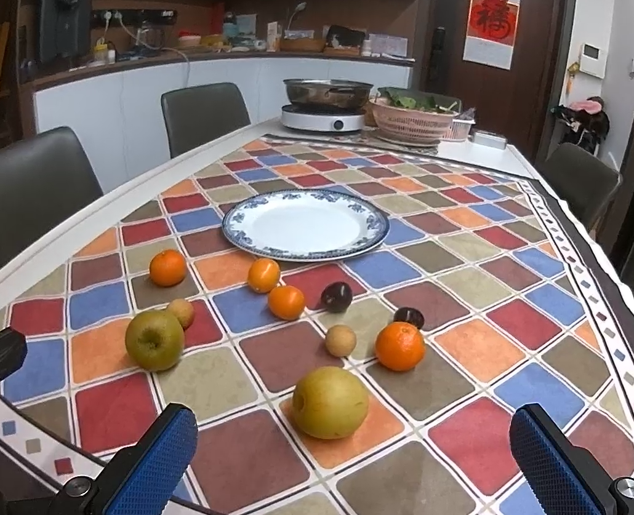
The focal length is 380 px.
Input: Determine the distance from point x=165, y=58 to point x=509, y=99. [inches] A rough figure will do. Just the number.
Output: 84
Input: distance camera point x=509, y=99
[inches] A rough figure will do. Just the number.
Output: 87
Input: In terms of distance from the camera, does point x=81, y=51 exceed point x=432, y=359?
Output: yep
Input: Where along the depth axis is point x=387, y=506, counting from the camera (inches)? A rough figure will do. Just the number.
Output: 8
